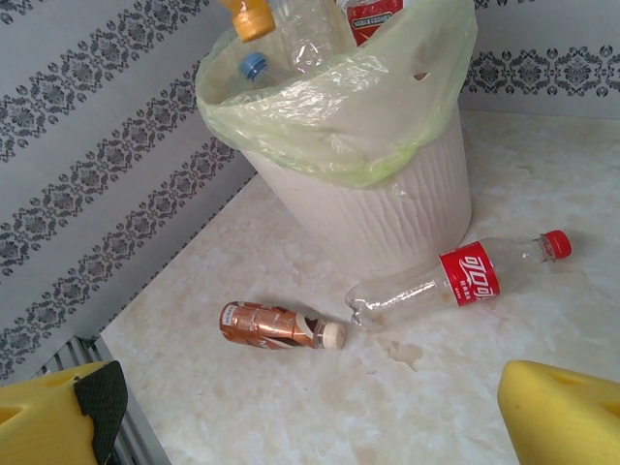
<question>How much jaw opening does the brown bottle at (265, 326) require?</question>
<answer>4.9 cm</answer>
<question>From the camera's point of view, which is nearer: the brown bottle at (265, 326) or the red cap at (558, 239)?</question>
<answer>the red cap</answer>
<question>I need the length of the brown bottle at (265, 326).</question>
<answer>16.5 cm</answer>
